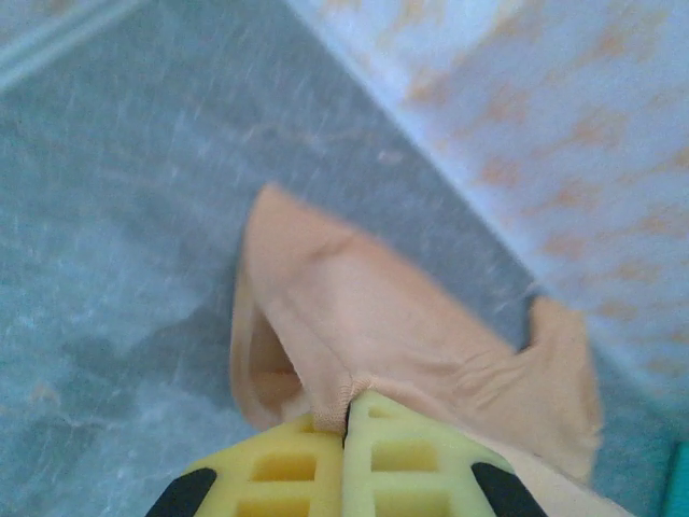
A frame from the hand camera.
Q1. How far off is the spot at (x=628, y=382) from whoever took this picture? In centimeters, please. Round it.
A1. Approx. 66 cm

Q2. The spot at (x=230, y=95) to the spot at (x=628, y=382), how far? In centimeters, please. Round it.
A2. Approx. 71 cm

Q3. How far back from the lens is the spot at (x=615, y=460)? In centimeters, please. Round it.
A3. Approx. 61 cm

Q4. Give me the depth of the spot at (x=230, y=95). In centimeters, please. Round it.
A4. Approx. 41 cm

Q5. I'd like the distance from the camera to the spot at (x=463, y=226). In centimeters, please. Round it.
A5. Approx. 54 cm

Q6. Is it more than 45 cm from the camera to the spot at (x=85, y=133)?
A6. No

